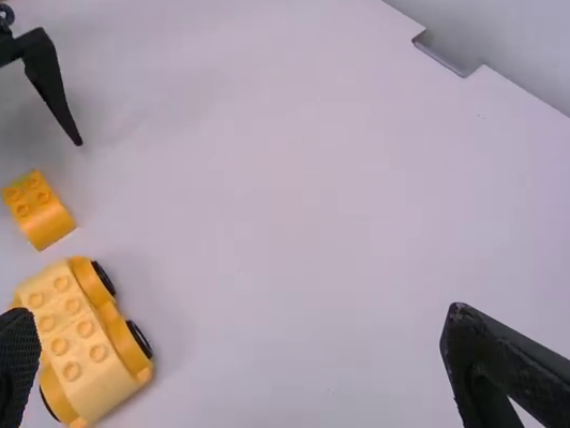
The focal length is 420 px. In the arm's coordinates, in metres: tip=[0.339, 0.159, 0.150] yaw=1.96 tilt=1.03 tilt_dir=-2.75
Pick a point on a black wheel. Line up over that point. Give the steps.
Black wheel: pixel (140, 339)
Spot straight below the gripper: (241, 402)
Offset right in the picture: about -0.061 m
Offset up in the picture: about 0.033 m
Picture right, in the arm's axes = (cos(yaw), sin(yaw)) = (cos(1.96), sin(1.96)) = (-0.379, 0.925)
Picture up, in the arm's axes = (-sin(yaw), cos(yaw)) = (-0.925, -0.379)
Move = offset right * picture right + offset up * picture up = -0.061 * (-0.379, 0.925) + 0.033 * (-0.925, -0.379) = (-0.007, -0.069) m
Goal = tip + move = (0.339, 0.159) + (-0.007, -0.069) = (0.332, 0.090) m
Distance to move = sqrt((-0.007)^2 + (-0.069)^2) = 0.069 m
Lined up already (within 0.02 m)? 0.069 >= 0.02, so no
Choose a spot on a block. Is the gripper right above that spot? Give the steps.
Block: pixel (45, 221)
Spot straight below the gripper: (241, 402)
Offset right in the picture: about -0.138 m
Offset up in the picture: about 0.112 m
Picture right, in the arm's axes = (cos(yaw), sin(yaw)) = (cos(1.96), sin(1.96)) = (-0.379, 0.925)
Picture up, in the arm's axes = (-sin(yaw), cos(yaw)) = (-0.925, -0.379)
Move = offset right * picture right + offset up * picture up = -0.138 * (-0.379, 0.925) + 0.112 * (-0.925, -0.379) = (-0.051, -0.170) m
Goal = tip + move = (0.339, 0.159) + (-0.051, -0.170) = (0.288, -0.011) m
Distance to move = sqrt((-0.051)^2 + (-0.170)^2) = 0.177 m
Lined up (within 0.02 m)? 0.177 >= 0.02, so no
